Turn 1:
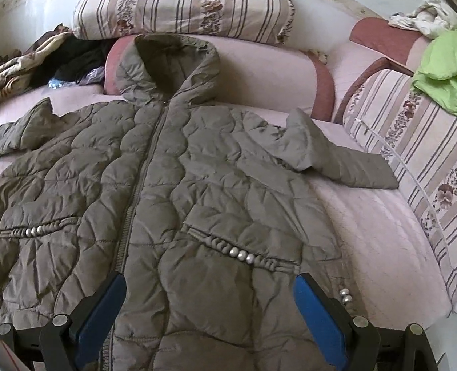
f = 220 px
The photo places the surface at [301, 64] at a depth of 678 millimeters.
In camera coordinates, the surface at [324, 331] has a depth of 68 millimeters.
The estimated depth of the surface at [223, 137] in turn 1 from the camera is 435 millimeters.
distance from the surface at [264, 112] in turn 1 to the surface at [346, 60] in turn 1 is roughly 481 millimeters
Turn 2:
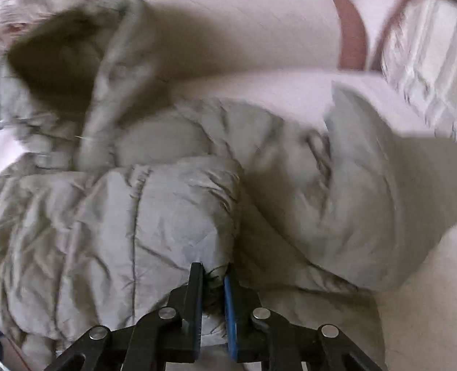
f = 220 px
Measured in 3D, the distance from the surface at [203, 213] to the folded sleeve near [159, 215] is 34 millimeters.
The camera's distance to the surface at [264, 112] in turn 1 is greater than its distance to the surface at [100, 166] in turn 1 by 372 millimeters.
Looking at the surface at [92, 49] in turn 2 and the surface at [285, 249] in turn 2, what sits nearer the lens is the surface at [285, 249] in turn 2.
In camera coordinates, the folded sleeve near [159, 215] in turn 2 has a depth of 137 millimeters.
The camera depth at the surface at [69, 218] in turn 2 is 156 millimeters.
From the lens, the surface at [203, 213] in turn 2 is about 122 millimeters away.
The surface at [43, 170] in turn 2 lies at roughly 213 millimeters from the camera.
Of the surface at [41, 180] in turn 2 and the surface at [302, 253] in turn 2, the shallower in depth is the surface at [302, 253] in turn 2.
